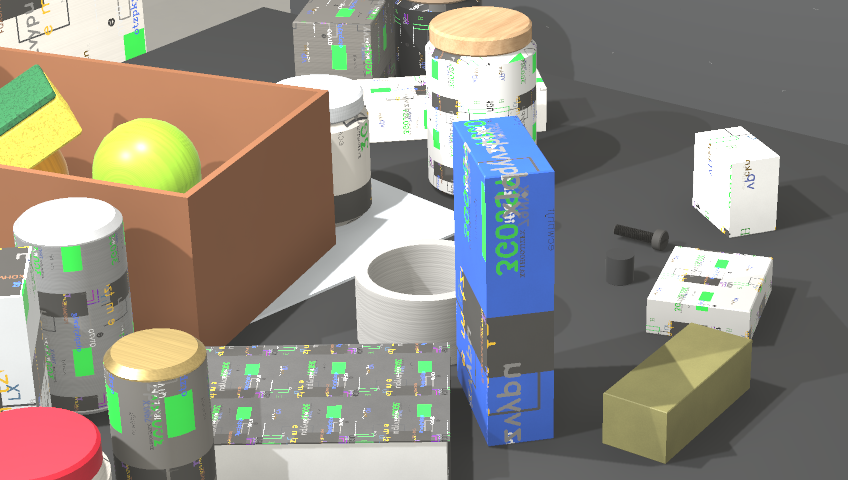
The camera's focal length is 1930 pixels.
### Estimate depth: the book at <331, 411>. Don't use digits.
One hundred thirteen centimetres.

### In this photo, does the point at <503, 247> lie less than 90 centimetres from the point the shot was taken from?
No.

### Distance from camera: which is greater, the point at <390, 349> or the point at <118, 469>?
The point at <390, 349>.

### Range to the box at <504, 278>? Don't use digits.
One hundred eleven centimetres.

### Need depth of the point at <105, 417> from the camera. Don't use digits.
One hundred twenty centimetres.

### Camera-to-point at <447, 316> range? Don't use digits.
One hundred twenty-three centimetres.

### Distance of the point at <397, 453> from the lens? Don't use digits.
One hundred eleven centimetres.

